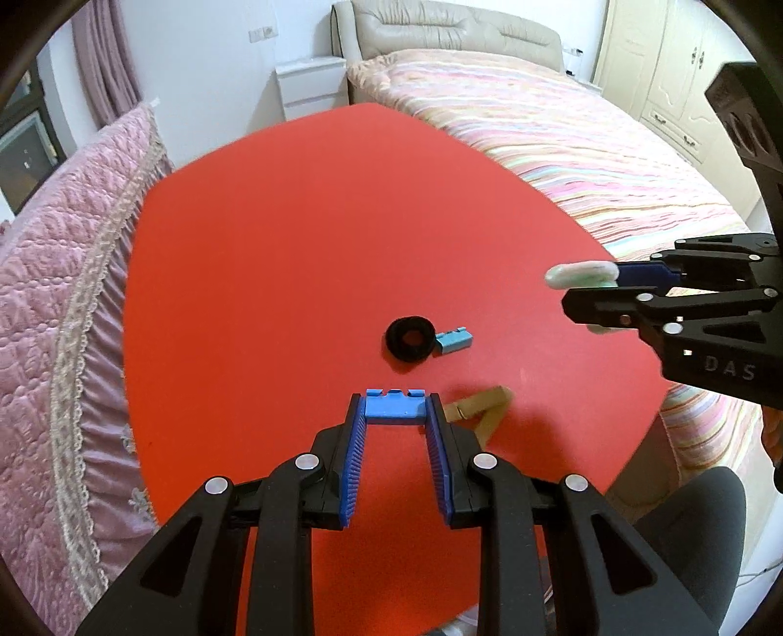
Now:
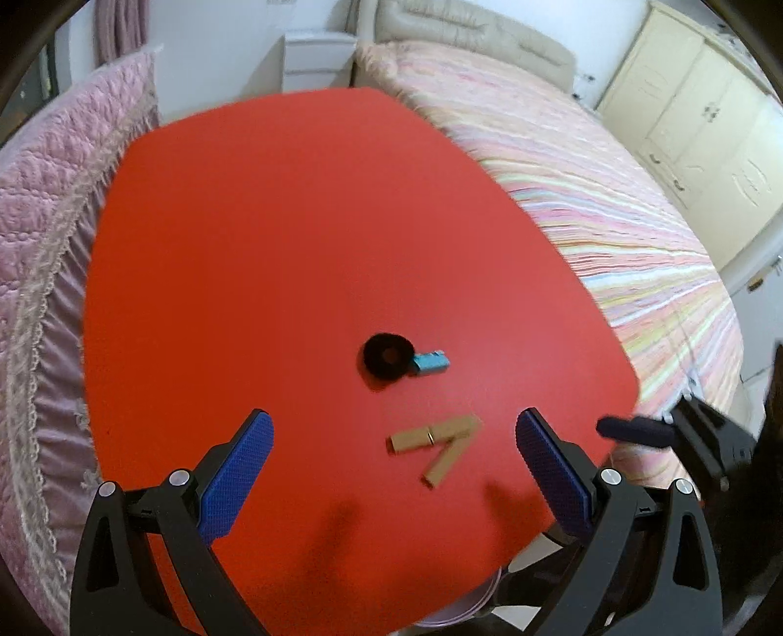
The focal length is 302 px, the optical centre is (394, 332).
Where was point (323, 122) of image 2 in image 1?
[325, 141]
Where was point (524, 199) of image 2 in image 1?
[535, 178]
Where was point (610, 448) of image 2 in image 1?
[656, 408]
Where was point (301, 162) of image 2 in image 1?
[310, 180]
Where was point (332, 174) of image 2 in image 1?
[340, 185]
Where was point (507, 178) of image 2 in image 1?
[516, 162]
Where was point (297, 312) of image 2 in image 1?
[321, 311]
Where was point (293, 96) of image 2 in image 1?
[298, 122]
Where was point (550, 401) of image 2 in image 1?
[585, 366]
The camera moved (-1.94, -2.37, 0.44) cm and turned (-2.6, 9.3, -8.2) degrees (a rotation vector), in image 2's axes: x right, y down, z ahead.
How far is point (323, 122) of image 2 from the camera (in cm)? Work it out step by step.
Match in image 1: (325, 141)
Lens distortion: too large to triangulate
Depth by eye ≈ 37.4 cm
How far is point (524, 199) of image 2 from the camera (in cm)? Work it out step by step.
Match in image 1: (535, 178)
Lens distortion: too large to triangulate
Depth by eye ≈ 49.7 cm
